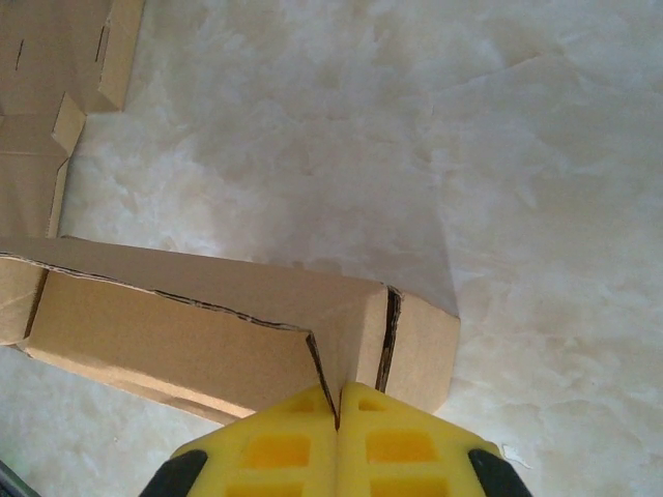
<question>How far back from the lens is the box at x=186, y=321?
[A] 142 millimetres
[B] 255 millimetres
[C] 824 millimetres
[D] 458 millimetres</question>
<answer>A</answer>
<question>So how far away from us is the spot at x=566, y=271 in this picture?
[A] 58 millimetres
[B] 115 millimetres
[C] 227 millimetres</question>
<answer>C</answer>
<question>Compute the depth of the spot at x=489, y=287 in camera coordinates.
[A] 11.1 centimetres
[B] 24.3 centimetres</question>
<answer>B</answer>
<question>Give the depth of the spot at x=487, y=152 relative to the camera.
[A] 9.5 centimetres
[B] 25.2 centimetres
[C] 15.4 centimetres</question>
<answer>B</answer>
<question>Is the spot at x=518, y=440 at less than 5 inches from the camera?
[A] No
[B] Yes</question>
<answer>A</answer>
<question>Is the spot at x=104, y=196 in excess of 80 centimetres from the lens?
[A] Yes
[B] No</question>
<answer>B</answer>
